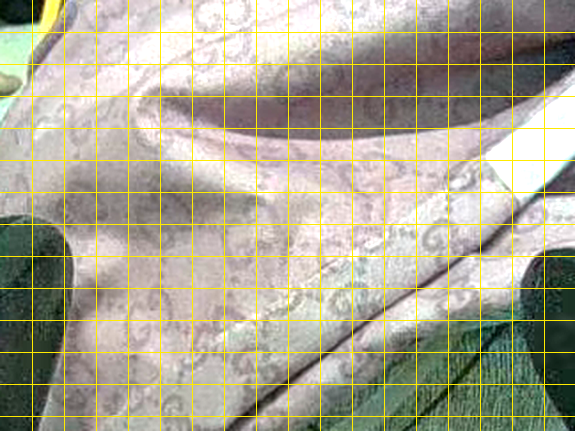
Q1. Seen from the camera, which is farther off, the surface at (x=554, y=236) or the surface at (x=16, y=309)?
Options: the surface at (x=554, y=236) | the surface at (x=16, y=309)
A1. the surface at (x=554, y=236)

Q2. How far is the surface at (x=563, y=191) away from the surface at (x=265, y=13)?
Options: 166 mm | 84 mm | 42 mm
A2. 84 mm

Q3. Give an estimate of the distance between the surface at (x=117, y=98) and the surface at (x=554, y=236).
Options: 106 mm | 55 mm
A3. 106 mm

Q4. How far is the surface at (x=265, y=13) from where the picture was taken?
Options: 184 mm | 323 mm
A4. 184 mm

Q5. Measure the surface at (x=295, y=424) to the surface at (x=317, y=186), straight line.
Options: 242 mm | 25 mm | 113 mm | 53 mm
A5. 53 mm

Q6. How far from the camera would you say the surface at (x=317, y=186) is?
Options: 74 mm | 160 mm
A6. 160 mm

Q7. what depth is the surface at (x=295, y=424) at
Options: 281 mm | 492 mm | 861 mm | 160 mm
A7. 160 mm

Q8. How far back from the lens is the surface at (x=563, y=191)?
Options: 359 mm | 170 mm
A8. 170 mm

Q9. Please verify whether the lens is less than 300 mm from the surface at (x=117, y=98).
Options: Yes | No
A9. Yes

